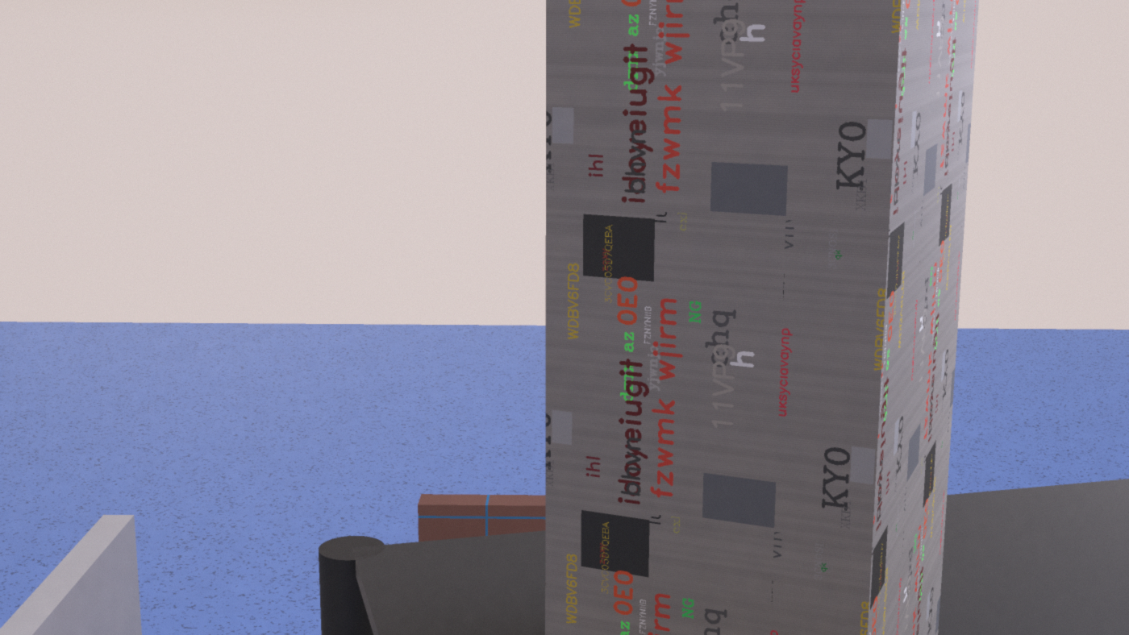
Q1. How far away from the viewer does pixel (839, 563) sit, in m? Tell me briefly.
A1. Estimated at 0.273 metres.

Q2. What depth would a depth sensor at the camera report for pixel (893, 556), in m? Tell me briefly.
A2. About 0.294 metres.

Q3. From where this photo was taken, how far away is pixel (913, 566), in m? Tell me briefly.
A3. Maybe 0.321 metres.

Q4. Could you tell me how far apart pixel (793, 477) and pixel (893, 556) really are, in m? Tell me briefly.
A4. About 0.037 metres apart.

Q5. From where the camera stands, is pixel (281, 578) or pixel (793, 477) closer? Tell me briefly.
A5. That's pixel (793, 477).

